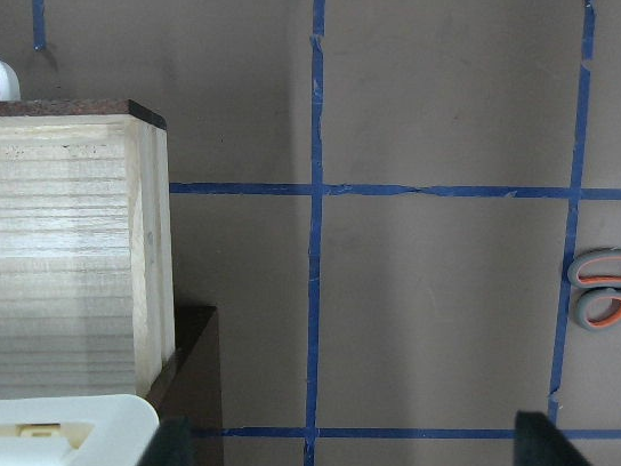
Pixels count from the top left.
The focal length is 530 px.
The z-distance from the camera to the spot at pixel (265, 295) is 50.2 cm.
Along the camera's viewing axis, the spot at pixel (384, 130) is 48.0 cm out.
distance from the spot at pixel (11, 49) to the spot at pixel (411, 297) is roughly 42.3 cm
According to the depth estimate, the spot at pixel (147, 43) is 46.5 cm from the camera.
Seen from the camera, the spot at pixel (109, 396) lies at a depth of 29.0 cm.
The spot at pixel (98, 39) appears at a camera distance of 46.4 cm.
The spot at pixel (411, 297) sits 50.5 cm from the camera.
